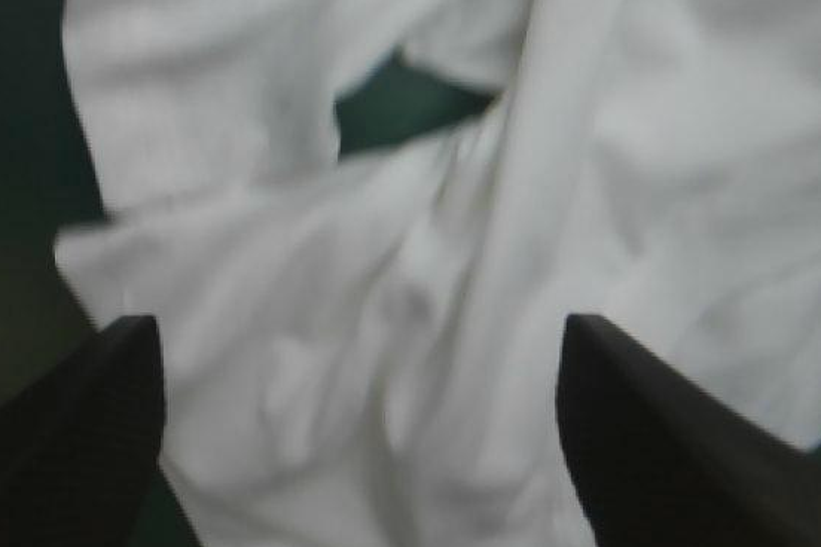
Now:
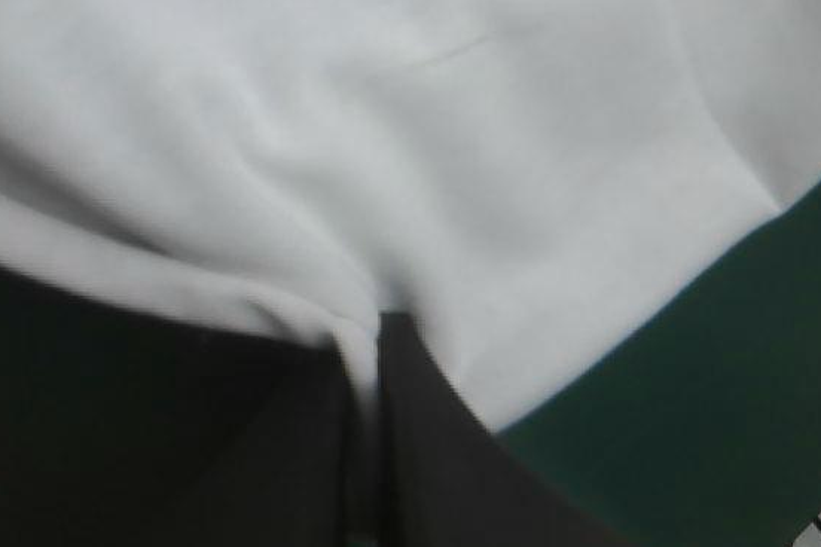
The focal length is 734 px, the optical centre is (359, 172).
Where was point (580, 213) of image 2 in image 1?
[756, 317]
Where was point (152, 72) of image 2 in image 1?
[518, 240]
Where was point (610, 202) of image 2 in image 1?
[777, 311]
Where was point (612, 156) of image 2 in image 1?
[777, 283]
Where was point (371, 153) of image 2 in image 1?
[620, 278]
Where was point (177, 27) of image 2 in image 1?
[529, 220]
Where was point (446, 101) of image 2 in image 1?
[663, 252]
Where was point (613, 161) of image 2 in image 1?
[778, 286]
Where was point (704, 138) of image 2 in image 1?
out of view
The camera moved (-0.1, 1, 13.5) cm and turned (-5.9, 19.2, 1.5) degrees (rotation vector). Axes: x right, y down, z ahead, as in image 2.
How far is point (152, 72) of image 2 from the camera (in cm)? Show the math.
In image 1: (518, 240)
Lens distortion: small
With the camera's turn undone = (518, 240) rotated by (5.9, -19.2, -1.5) degrees = (270, 162)
Parallax in x = 270 - 152 = 118 px
Pixels from centre = 270 - 359 = -89 px
Depth = (focal length * move right - pixels from centre * move ahead) / parallax = (734 * (-0.1) - (-89) * 13.5) / 118 = (-73.4 - (-1201.5)) / 118 = 1128.1 / 118 = 9.6 cm
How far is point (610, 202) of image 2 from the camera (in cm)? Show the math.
In image 1: (777, 311)
Lens distortion: small
With the camera's turn undone = (777, 311) rotated by (5.9, -19.2, -1.5) degrees = (493, 215)
Parallax in x = 493 - 610 = -117 px
Pixels from centre = 493 - 359 = 134 px
Depth = (focal length * move right - pixels from centre * move ahead) / parallax = (734 * (-0.1) - 134 * 13.5) / (-117) = (-73.4 - 1809) / (-117) = -1882.4 / (-117) = 16.1 cm
